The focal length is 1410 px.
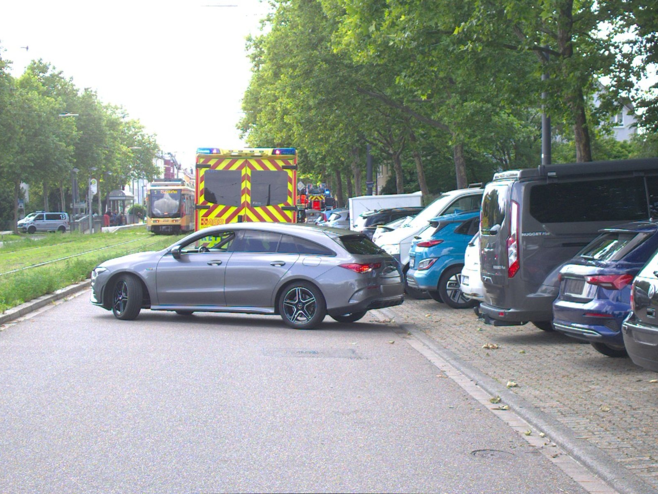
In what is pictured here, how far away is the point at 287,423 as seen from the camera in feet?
34.6

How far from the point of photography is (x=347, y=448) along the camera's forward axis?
9.47 meters

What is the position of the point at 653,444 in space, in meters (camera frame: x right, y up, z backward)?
(2.15, -1.30, -9.36)

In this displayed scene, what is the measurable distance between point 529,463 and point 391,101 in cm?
5196

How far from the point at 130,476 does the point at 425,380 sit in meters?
5.51

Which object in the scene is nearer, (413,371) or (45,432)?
(45,432)

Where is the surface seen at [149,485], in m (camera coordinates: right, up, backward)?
(-1.03, -1.36, -8.07)

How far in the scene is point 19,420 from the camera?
1034cm

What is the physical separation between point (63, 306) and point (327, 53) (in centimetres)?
3571

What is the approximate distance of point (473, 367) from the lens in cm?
1445

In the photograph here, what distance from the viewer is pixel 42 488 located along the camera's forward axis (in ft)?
26.0

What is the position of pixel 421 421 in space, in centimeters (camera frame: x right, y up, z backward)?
(71, -132, -1078)

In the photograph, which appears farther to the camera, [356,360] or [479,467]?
[356,360]

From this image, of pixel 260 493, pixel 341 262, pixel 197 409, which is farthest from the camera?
pixel 341 262

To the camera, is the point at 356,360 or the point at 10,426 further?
the point at 356,360

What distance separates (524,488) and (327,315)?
36.3 ft

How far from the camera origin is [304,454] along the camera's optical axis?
9.15 m

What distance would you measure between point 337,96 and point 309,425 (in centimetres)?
4805

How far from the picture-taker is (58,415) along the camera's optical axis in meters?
10.7

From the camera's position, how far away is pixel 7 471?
8410 millimetres

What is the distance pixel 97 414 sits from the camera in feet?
35.3

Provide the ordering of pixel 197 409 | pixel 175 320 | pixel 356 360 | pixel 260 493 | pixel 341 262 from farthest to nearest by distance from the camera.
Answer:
pixel 175 320
pixel 341 262
pixel 356 360
pixel 197 409
pixel 260 493

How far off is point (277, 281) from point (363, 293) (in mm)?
1242
